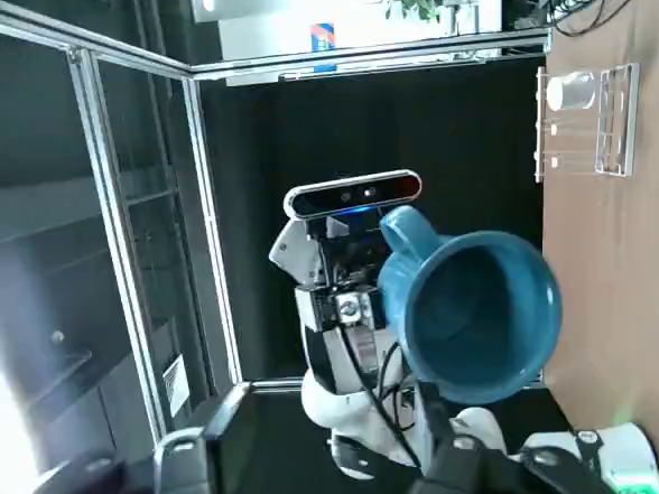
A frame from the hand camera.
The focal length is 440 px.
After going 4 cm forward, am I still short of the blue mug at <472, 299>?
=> yes
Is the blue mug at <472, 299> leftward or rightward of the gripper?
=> right
